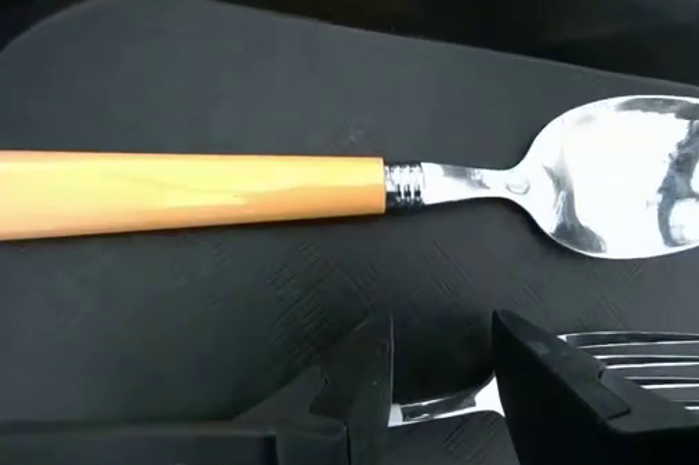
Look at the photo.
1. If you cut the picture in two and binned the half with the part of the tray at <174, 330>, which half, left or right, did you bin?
Left
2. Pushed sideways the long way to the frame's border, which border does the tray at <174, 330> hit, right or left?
Right
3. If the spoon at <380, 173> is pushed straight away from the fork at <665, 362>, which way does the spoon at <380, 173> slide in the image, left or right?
Left
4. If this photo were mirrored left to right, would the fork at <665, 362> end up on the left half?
Yes
